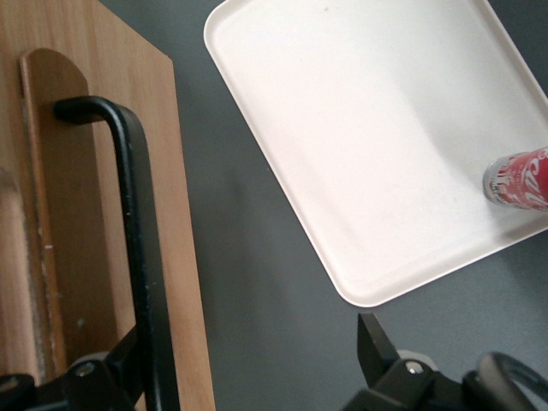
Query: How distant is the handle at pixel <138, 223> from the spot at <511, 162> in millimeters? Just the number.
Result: 311
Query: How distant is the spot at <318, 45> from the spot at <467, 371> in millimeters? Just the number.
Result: 392
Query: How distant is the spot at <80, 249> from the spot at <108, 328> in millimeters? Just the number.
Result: 37
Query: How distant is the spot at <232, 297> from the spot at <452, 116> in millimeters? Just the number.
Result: 321
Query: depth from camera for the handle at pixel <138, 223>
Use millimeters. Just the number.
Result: 116
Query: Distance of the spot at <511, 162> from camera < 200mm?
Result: no
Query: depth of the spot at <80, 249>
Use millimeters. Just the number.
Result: 133
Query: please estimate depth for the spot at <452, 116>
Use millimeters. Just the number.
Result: 343
